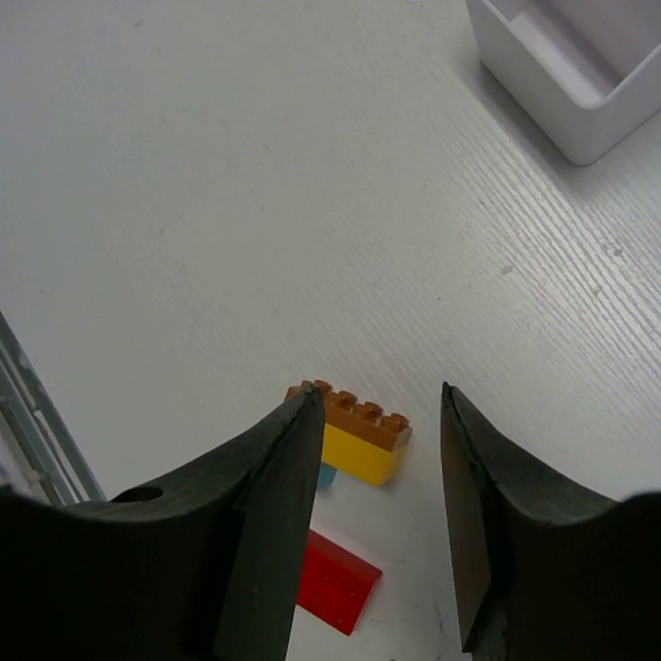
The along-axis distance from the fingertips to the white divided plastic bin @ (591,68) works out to 206 millimetres.
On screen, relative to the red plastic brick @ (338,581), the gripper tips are higher.
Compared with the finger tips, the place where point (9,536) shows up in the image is lower.
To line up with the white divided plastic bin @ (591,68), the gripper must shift right.
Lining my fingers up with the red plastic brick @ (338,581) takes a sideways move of 29 millimetres to the left.
